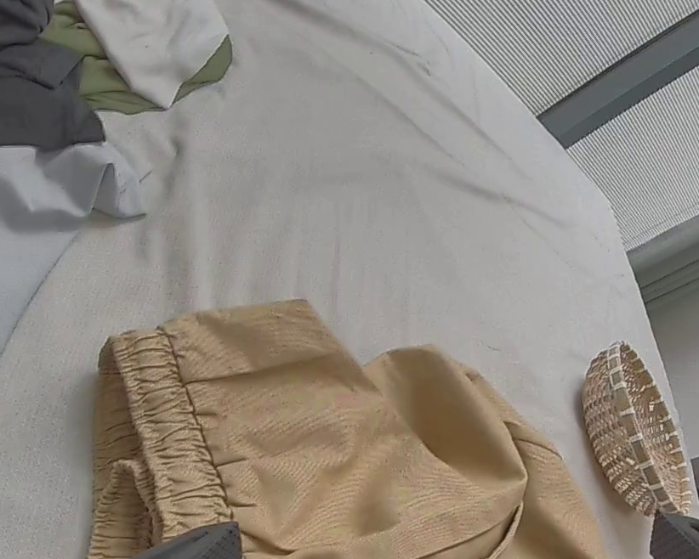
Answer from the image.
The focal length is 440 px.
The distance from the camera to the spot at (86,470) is 201 mm.
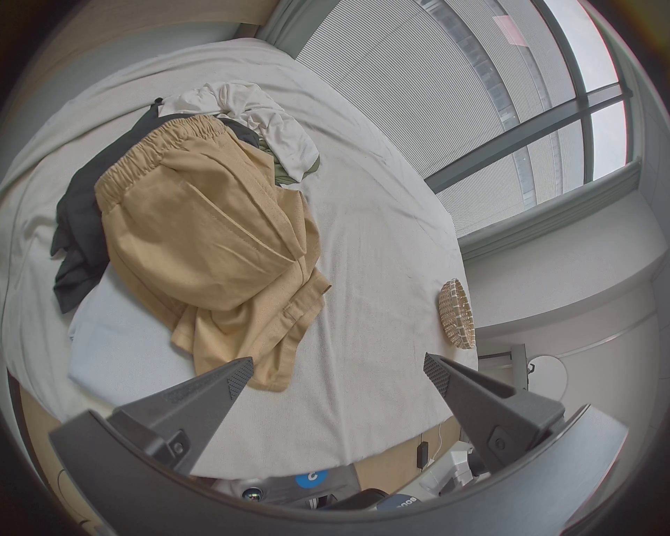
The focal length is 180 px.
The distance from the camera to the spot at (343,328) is 316 mm.
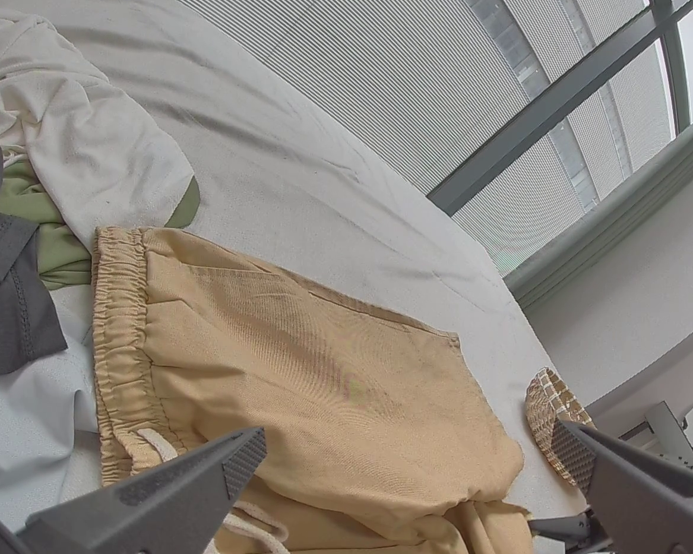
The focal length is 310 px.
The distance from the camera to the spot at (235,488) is 76 mm.
